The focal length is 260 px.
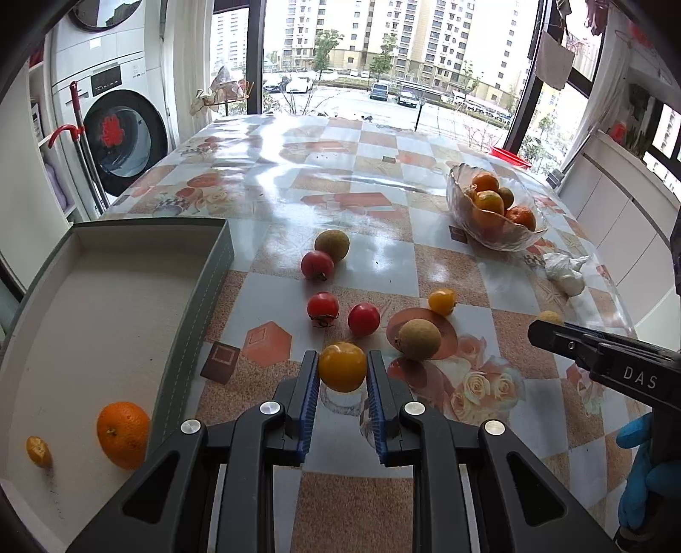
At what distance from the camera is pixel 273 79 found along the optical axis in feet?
7.785

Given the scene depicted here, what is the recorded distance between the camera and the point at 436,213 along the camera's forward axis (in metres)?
0.272

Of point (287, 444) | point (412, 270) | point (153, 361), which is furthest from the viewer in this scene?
point (412, 270)

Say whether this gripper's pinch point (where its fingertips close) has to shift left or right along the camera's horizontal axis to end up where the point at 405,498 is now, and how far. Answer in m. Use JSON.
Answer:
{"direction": "right", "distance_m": 0.034}

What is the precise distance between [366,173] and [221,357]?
0.898 ft

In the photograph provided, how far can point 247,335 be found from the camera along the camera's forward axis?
0.523 ft

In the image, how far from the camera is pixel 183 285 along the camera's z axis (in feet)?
0.568

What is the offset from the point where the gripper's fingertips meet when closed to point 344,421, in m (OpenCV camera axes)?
(0.001, 0.038, 0.003)

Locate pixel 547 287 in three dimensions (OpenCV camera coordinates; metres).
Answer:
(0.224, -0.004, 0.223)

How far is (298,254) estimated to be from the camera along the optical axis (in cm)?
20.9

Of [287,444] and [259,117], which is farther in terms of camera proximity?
[259,117]

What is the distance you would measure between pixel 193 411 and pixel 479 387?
0.181 meters

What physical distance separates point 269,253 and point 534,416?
0.799 ft

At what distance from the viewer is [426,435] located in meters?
0.063

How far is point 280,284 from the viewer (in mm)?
188

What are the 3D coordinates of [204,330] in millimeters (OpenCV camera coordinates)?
(-90, 26, 153)

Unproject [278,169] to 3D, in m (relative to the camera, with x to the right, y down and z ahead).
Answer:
(-0.080, -0.152, 0.298)

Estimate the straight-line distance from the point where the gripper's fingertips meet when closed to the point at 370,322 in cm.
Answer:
3.6

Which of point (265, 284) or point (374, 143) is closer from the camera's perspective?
point (265, 284)

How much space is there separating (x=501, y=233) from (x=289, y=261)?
0.643ft

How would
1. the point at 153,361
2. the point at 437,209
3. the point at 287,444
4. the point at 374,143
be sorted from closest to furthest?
the point at 287,444 → the point at 153,361 → the point at 437,209 → the point at 374,143

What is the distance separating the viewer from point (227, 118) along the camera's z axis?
0.462m

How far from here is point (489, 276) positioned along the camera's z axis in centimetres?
21.9

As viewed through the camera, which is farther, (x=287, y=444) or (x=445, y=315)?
(x=445, y=315)

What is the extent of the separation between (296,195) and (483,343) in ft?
0.744

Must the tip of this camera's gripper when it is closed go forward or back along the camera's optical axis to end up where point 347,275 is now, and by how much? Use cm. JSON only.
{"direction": "forward", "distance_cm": 6.9}

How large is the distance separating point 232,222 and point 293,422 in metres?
0.207
